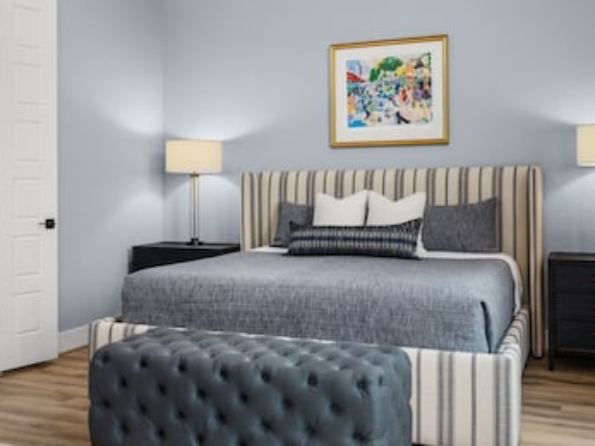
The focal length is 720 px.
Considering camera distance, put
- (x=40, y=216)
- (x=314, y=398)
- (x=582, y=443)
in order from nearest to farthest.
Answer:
(x=314, y=398)
(x=582, y=443)
(x=40, y=216)

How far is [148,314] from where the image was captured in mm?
3534

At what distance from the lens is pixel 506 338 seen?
3.38 metres

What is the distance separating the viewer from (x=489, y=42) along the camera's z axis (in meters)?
4.94

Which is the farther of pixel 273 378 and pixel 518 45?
pixel 518 45

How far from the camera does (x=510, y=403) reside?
9.42 ft

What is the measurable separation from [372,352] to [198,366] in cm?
67

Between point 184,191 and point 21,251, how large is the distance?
5.85 feet

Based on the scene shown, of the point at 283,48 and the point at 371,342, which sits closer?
the point at 371,342

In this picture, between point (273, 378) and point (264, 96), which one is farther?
point (264, 96)

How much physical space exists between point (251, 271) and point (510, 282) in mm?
1448

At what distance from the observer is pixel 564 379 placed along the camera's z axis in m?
4.13

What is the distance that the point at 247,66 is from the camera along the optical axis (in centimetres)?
563

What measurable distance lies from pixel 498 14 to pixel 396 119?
3.24 ft

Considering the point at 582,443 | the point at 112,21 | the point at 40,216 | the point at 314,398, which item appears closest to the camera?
the point at 314,398

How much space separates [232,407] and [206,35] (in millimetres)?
3829

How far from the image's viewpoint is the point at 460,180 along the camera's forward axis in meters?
4.86

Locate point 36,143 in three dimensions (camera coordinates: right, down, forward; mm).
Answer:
(-1623, -496, 4410)

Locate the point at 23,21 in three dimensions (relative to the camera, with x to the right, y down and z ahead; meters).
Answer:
(-1.68, -1.23, 4.30)

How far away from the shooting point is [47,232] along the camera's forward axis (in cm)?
451

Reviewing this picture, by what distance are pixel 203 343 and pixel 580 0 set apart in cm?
346

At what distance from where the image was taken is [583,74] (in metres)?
4.73

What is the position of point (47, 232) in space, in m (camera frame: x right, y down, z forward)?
(-1.58, 0.06, 4.51)
